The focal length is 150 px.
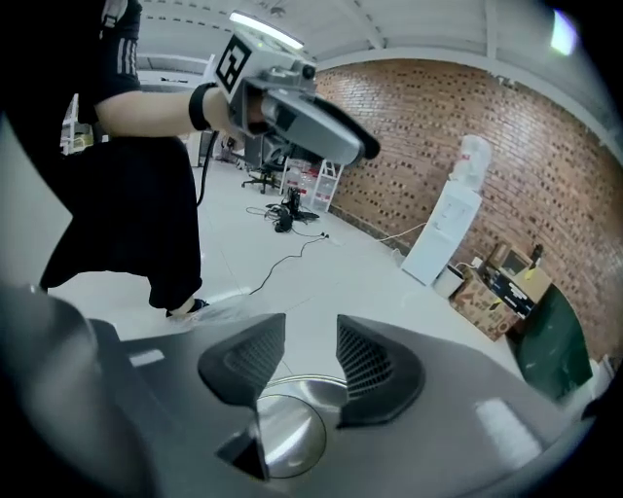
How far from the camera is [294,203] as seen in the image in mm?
1455

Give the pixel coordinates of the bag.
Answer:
(216, 307)

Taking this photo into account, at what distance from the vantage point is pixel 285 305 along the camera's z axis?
576mm

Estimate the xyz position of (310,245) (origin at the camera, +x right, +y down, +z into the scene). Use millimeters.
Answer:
(-17, 11, 1079)

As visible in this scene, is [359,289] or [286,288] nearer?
[286,288]

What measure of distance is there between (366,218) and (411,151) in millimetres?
944

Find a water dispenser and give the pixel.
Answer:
(443, 229)

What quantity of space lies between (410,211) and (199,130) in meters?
1.761

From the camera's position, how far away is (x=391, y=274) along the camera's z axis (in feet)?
3.466

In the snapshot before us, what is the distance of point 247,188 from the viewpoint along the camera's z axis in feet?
6.646

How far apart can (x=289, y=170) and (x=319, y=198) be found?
77.3 centimetres

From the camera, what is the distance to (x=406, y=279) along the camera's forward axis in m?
1.053

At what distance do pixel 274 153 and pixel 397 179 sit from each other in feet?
5.674

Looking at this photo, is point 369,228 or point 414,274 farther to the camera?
point 369,228

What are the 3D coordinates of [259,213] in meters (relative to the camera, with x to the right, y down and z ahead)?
(-0.501, -0.291, 1.330)

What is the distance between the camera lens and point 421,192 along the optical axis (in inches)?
50.44

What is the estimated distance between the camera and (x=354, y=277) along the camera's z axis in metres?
0.892

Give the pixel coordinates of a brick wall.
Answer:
[458, 107]

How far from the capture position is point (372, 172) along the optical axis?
161.8 centimetres

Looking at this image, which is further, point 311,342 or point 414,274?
point 414,274
